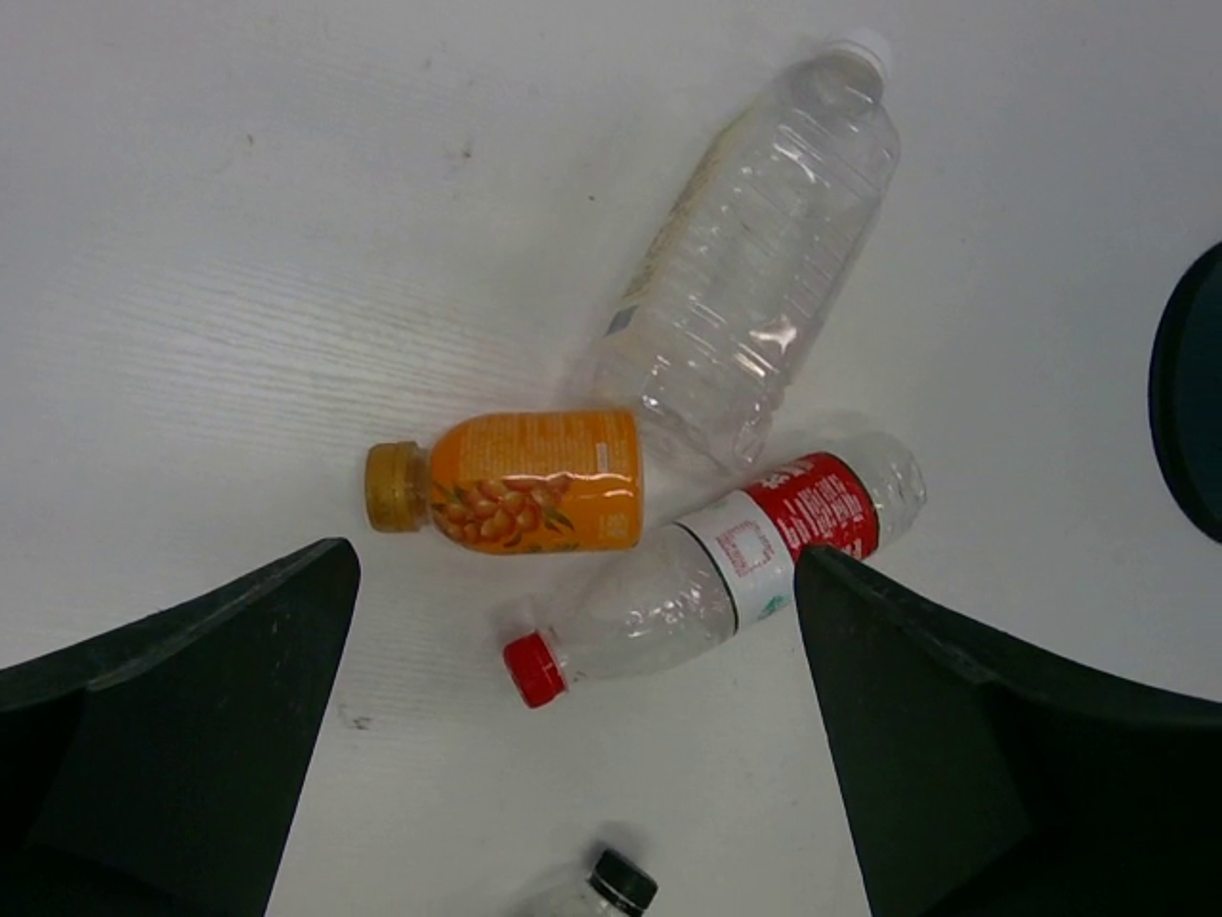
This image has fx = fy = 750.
Should a claim that the labelled bottle near (510, 482) takes up less space than the red cap near (531, 667) be corrected?
yes
Suppose the labelled bottle near (510, 482) gets the label 'smaller item' and the red cap near (531, 667) gets 'larger item'. Is that labeling mistaken?
yes
Sweeping a ruler's edge bottom-to-top across the picture, which object does it meet first, the red cap near (531, 667) or the labelled bottle near (510, 482)?
the red cap
